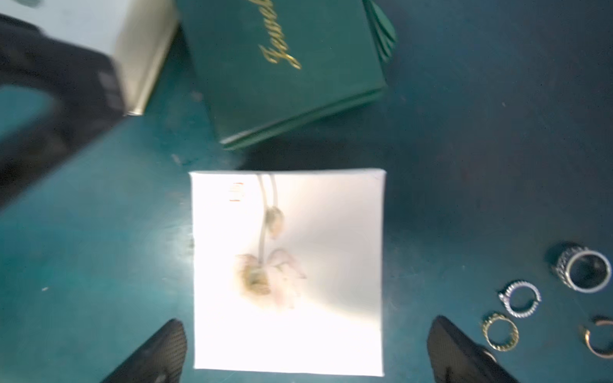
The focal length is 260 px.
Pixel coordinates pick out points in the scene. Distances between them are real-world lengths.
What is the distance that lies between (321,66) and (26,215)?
22.6cm

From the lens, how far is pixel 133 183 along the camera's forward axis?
0.17m

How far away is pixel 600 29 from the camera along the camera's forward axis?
142 mm

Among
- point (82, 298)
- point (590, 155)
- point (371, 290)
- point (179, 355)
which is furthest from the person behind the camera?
point (82, 298)

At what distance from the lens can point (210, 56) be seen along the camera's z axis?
0.13 m

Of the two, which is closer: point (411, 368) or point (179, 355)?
point (179, 355)

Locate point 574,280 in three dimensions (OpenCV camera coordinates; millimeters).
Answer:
(153, 48, 153)

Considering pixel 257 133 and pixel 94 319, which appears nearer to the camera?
pixel 257 133

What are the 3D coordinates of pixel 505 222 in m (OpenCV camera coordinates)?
(0.115, 0.017, 0.153)

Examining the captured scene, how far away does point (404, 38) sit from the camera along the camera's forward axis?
0.493 feet

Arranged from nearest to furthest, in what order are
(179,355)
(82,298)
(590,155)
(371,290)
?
(179,355) → (371,290) → (590,155) → (82,298)

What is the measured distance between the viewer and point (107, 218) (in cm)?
17.4

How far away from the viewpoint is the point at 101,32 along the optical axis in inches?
5.03

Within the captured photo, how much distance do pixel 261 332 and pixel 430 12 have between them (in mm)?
181

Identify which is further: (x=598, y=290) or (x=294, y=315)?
(x=598, y=290)

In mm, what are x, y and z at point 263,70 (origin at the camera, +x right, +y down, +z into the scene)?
(-21, -54, 125)

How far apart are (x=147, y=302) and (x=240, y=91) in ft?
0.49

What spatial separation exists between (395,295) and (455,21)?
5.94 inches

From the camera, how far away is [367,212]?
11.4 cm

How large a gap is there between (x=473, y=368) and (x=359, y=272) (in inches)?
1.92

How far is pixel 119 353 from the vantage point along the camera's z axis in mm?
182

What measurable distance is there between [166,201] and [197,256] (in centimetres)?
7.0

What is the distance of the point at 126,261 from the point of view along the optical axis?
0.18 m
